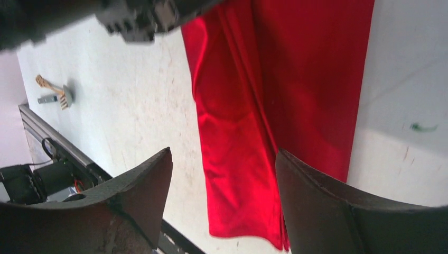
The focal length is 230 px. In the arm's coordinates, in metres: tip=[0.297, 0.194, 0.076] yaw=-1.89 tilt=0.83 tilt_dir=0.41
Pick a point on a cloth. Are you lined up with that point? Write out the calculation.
Cloth: pixel (253, 121)
Spot straight below the gripper: (262, 131)
Error right in the image ≈ -0.009 m
Error up in the image ≈ 0.005 m
Image right, in the arm's axes = (cos(yaw), sin(yaw)) = (cos(-1.89), sin(-1.89)) = (-0.314, -0.949)
Image up, in the arm's axes = (-sin(yaw), cos(yaw)) = (0.949, -0.314)
Move = error right × image right + error up × image up = -0.009 × (-0.314, -0.949) + 0.005 × (0.949, -0.314) = (0.008, 0.007) m
New position = tip + move = (0.297, 0.194) + (0.008, 0.007) = (0.305, 0.201) m
Distance to move = √(0.008² + 0.007²) = 0.011 m
Lined up (within 0.02 m)? 0.011 < 0.02, so yes
